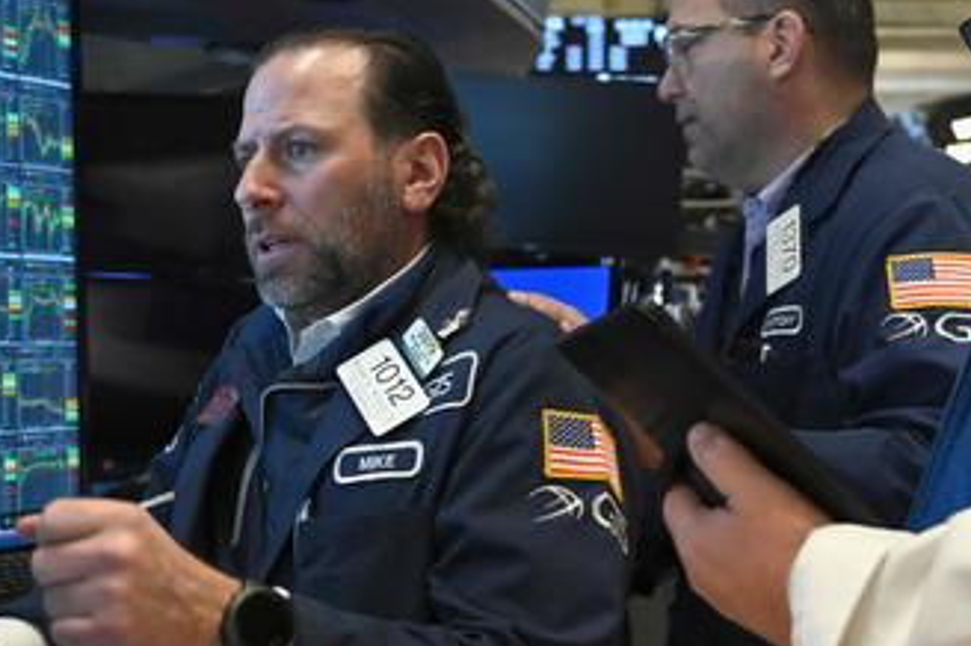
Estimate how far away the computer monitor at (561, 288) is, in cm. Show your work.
Endpoints: (497, 282), (613, 280)
Actual size ≈ 29.8 cm
Size in pixels = √((613 − 497)² + (282 − 280)²) = 116 px
Focal length ≈ 1650 px
Distance = focal length × actual size / size in pixels = 1650 × 29.8 / 116 = 423.9 cm
